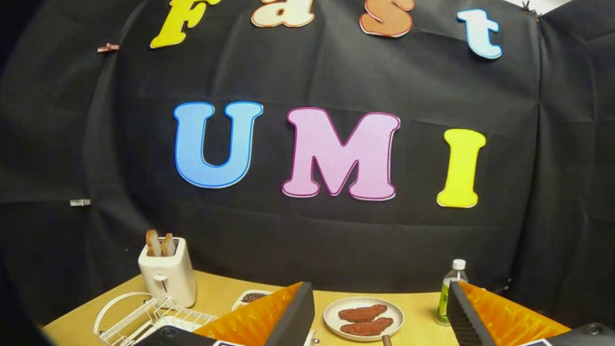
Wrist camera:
Q: From where the camera is, is pixel <529, 11> the more distant one compared to pixel <581, 147>? True or false?
A: true
Q: How far into the scene is pixel <443, 87>, counting from the camera in mm? Tell me briefly.
A: Roughly 790 mm.
Q: Depth reading at pixel <336, 239> in mm? Tell me briefly.
A: Estimated at 812 mm.
Q: What's the as-the-crow-flies distance from pixel <443, 87> to pixel <336, 239> in mm? Answer in a sentence.
A: I get 667 mm.
Q: If I'm looking through this camera, how far away is pixel <516, 218> in mm? Answer in a sentence.
A: The depth is 778 mm.
Q: What's the distance between pixel <516, 218> and pixel <581, 147> in mm? Tell me briefly.
A: ~396 mm
Q: From the viewpoint of this shot, is pixel <490, 223> under 320 mm away? True or false?
A: false
Q: Report the point-to-point distance between pixel <340, 17> and pixel <529, 11>. Answer in mm. Tell me briefly.
A: Straight line: 923 mm.
